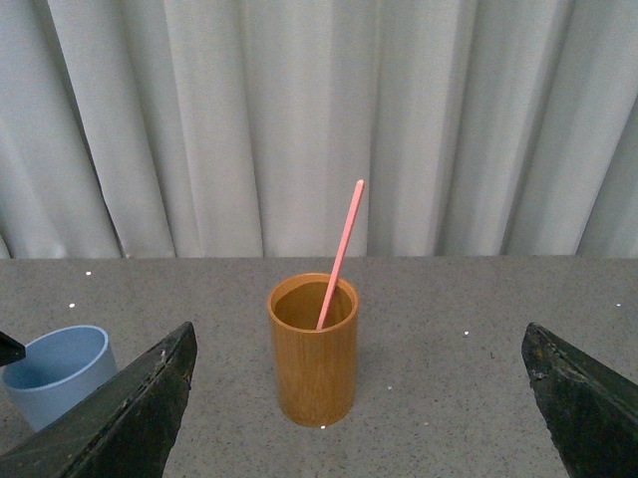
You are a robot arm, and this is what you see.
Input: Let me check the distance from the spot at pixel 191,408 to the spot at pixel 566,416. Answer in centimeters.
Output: About 39.0 centimeters.
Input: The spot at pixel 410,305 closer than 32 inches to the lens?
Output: Yep.
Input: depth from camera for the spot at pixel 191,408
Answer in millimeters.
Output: About 402 millimeters.
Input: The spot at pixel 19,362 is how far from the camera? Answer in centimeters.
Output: About 31.7 centimeters.
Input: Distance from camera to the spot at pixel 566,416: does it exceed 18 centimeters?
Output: Nope.
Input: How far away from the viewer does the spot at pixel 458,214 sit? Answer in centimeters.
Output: About 66.4 centimeters.
